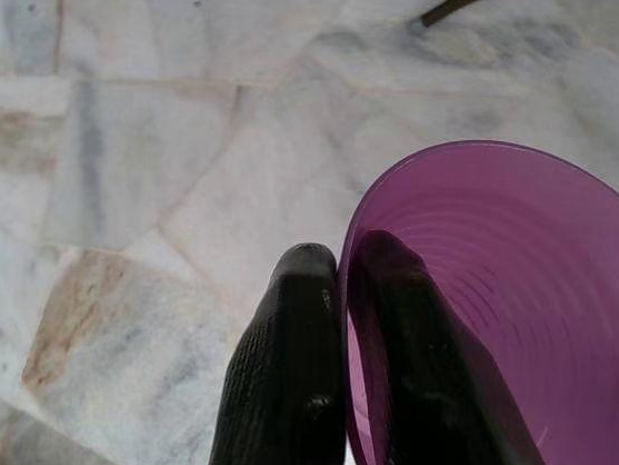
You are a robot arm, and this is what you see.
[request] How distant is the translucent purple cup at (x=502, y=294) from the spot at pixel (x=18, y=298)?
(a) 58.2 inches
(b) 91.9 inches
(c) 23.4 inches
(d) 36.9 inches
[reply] (d)
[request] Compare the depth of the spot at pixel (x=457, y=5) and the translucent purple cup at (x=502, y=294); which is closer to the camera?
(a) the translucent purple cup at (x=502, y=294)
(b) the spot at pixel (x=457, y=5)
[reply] (a)
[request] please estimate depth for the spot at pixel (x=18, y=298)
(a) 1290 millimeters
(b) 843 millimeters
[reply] (b)
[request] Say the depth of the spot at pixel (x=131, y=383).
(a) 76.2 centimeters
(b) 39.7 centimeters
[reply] (a)
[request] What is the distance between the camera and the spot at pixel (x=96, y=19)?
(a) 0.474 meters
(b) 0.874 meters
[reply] (b)
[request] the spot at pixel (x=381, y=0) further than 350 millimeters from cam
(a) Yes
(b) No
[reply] (a)
